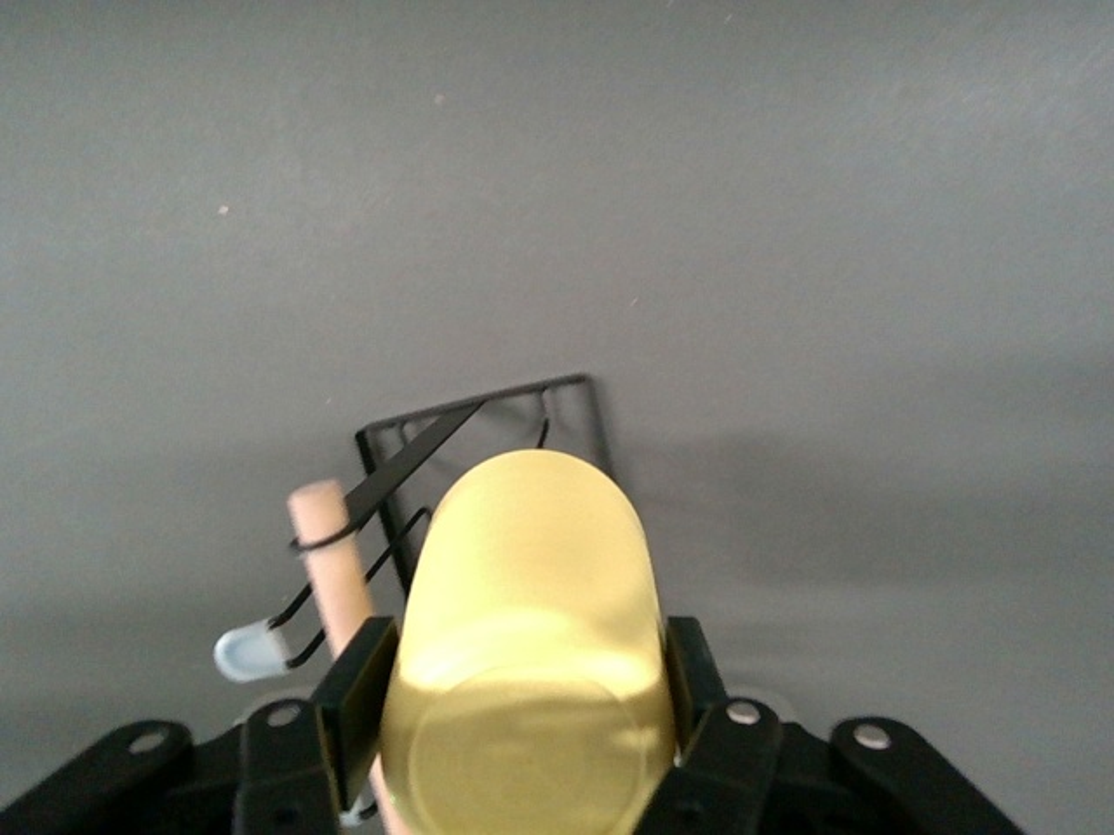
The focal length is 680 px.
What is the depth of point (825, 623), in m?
0.37
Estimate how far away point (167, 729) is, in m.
0.11
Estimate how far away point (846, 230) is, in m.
0.32
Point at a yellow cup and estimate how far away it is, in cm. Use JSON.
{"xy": [528, 714], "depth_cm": 11.6}
